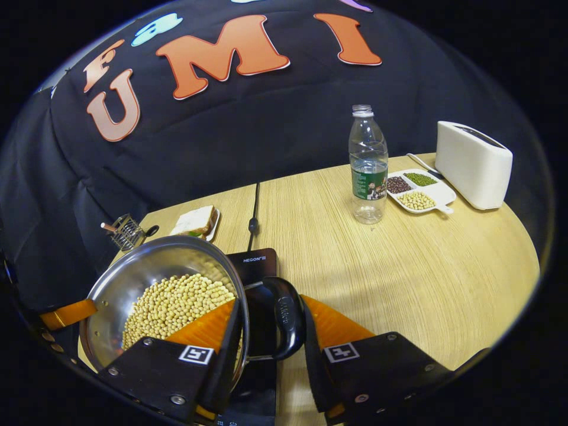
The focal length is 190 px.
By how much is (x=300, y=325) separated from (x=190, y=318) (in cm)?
13.3

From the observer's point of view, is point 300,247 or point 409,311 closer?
point 409,311

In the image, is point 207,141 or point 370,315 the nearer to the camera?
point 370,315

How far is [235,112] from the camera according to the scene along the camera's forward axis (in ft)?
1.524

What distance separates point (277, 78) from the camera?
0.404 m

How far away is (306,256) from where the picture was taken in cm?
30.8

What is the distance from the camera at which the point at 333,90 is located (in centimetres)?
43.4

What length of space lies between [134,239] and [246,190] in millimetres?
378

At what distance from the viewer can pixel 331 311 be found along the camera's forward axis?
11.0 centimetres

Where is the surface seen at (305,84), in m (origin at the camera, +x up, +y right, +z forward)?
(0.415, 0.071, 0.422)

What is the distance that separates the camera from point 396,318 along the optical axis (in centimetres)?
17.8

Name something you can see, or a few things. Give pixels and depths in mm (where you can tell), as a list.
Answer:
- water bottle (367, 165)
- divided dish (419, 190): 334 mm
- white toaster (472, 163)
- pot (164, 296): 187 mm

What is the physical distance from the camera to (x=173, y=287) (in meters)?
0.199

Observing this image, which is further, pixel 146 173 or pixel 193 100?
pixel 146 173

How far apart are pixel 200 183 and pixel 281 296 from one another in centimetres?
59.6

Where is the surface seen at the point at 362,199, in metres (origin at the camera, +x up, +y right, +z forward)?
(0.026, 0.136, 0.306)

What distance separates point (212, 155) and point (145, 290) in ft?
1.603

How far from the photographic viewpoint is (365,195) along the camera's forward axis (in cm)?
29.5
